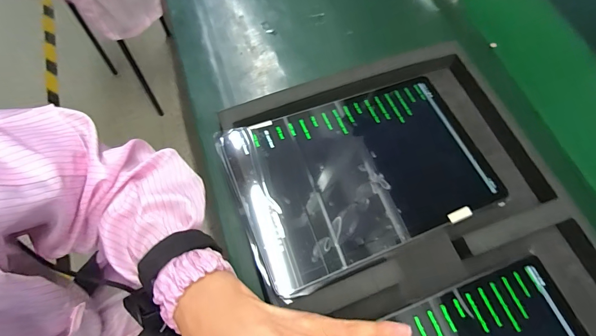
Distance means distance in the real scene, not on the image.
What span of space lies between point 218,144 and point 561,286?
35.1 centimetres

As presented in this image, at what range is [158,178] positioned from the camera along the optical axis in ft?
0.958

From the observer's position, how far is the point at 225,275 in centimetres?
25.1

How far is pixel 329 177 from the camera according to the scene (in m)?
0.331

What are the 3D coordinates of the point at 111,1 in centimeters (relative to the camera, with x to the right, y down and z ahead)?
(-43.3, -38.5, 78.0)

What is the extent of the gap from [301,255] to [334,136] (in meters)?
0.129

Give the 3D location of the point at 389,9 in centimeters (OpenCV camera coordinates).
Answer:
(12.6, -21.8, 46.2)

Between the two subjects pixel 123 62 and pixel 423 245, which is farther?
pixel 123 62

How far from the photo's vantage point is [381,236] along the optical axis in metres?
0.312

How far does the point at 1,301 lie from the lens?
219 millimetres

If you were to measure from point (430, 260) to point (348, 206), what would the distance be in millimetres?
88

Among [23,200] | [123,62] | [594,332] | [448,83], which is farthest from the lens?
[123,62]

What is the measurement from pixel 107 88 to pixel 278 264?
136.0cm

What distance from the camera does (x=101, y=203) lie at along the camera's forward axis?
0.970 ft

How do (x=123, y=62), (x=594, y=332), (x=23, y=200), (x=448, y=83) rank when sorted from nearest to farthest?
(x=23, y=200) → (x=594, y=332) → (x=448, y=83) → (x=123, y=62)

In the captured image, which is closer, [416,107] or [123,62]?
[416,107]

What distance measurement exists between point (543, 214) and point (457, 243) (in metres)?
0.084

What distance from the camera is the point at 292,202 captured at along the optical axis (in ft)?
1.043

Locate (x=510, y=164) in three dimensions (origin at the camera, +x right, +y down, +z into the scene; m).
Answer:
(0.227, -0.003, 0.358)

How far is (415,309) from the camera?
11.30 inches

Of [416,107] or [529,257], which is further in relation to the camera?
[416,107]

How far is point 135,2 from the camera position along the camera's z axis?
2.616 ft

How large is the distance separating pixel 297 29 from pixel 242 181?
252 millimetres
